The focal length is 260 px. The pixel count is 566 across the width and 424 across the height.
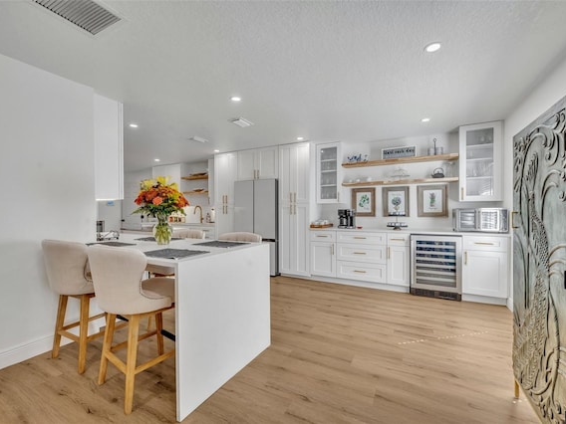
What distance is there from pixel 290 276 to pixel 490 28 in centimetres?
414

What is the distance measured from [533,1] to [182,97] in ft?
8.97

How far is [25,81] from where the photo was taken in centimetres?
211

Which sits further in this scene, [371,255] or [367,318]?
[371,255]

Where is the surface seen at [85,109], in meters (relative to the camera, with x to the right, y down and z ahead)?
(-1.91, -0.99, 2.49)

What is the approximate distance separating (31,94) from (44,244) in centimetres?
127

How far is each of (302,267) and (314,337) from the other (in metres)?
2.20

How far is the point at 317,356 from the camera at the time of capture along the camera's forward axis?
215 cm

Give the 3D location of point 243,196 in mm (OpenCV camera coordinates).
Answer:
(-784, -308, 5125)

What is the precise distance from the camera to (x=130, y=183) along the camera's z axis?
314 inches

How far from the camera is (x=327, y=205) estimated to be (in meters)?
5.02

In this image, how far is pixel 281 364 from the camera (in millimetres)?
2039

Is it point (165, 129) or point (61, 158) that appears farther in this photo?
point (165, 129)

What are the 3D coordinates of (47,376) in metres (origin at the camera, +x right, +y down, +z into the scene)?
(-1.72, 1.20, 1.88)

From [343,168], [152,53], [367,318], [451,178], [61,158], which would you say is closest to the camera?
[152,53]

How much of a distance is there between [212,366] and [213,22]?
2.21 metres

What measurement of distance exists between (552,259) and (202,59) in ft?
8.05

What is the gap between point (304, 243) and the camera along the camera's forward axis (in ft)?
15.3

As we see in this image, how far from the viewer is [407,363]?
2.05 metres

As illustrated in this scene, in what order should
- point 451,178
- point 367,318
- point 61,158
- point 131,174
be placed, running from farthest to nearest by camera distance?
point 131,174 > point 451,178 > point 367,318 > point 61,158

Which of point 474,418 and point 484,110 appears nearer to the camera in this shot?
point 474,418

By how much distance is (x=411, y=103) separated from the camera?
9.39 ft

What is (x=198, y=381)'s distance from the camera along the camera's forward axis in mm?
1600
